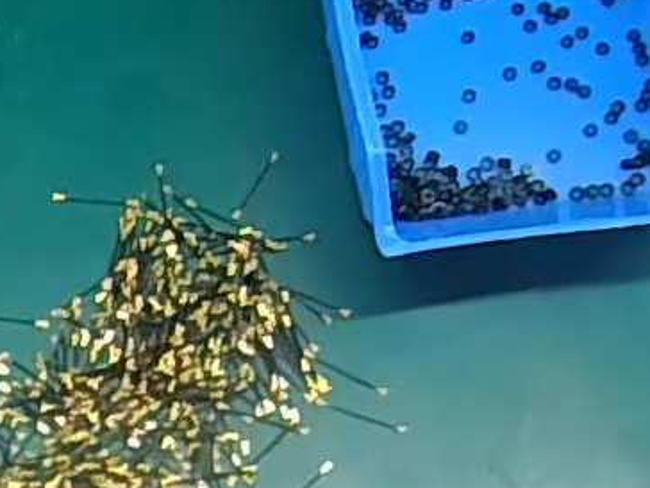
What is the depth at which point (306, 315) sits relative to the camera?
1.053 ft

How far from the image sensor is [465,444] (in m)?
0.31

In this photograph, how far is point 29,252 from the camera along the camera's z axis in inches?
12.81

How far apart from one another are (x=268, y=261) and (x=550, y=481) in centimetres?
10.7

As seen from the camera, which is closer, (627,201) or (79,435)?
(79,435)

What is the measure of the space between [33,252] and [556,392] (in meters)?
0.17

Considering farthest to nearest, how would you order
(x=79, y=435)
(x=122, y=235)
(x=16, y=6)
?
1. (x=16, y=6)
2. (x=122, y=235)
3. (x=79, y=435)

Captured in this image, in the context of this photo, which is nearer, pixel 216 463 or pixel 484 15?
pixel 216 463

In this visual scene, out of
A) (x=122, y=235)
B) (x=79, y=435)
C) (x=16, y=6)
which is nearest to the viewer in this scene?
(x=79, y=435)

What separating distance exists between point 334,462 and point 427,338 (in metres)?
0.05

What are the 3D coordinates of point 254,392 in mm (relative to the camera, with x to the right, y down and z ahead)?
(-21, 43, 309)

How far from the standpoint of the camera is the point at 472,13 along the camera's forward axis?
14.56 inches

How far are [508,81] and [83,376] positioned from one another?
0.17m

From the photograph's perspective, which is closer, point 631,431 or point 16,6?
point 631,431

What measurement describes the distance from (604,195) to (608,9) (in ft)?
0.24

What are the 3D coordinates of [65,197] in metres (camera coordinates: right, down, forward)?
(-0.083, -0.015, 0.335)

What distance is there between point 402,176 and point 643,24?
0.11m

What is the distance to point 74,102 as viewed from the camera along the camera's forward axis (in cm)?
35.1

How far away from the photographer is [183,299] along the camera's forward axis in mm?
318

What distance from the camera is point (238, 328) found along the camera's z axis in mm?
315

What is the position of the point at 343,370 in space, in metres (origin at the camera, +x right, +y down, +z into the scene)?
(0.006, 0.038, 0.315)

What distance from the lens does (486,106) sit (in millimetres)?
353

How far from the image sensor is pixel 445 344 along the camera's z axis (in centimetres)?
32.4
